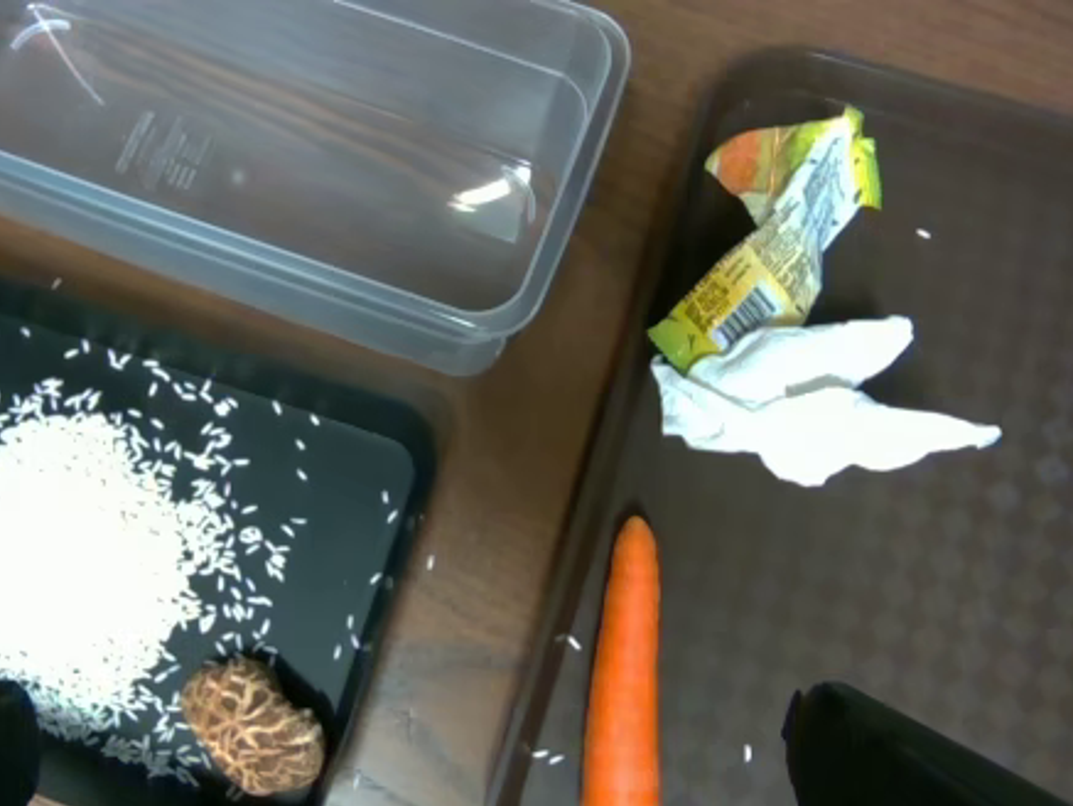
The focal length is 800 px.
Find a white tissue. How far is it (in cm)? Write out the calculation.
Position in the image: (769, 401)
Opposite edges: (811, 328), (840, 470)
Span in pixels = sqrt((840 - 811)^2 + (470 - 328)^2) = 145 px
Actual span: about 5.9 cm
Distance from the camera = focal length * actual span / span in pixels = 800 * 5.9 / 145 = 32.6 cm
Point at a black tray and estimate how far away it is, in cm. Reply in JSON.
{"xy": [367, 428], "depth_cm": 35.8}
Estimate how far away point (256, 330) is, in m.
0.370
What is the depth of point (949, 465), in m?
0.346
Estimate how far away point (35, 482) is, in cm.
35.6
